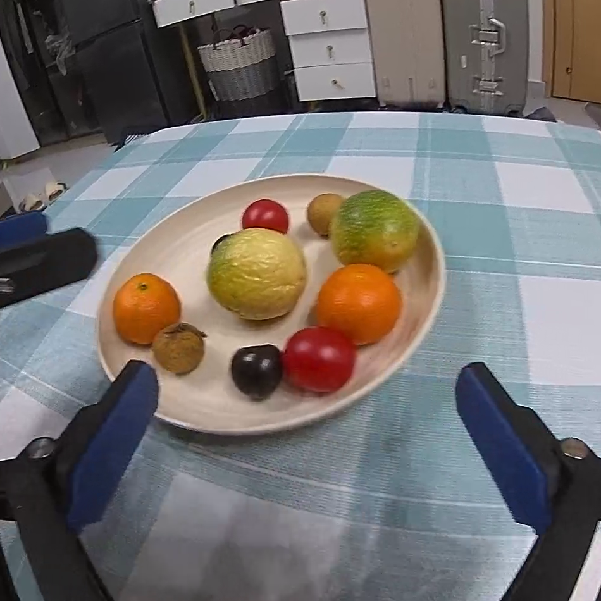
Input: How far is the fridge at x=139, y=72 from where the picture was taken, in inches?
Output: That's 72.5 inches.
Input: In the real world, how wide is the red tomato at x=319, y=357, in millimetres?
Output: Looks like 34 millimetres.
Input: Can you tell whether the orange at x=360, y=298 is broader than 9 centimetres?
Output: no
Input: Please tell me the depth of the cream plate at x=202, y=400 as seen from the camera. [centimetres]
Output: Maybe 19.7 centimetres.
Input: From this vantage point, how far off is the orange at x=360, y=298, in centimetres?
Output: The orange at x=360, y=298 sits about 19.1 centimetres away.
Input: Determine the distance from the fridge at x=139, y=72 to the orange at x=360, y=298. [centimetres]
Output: 219.8 centimetres
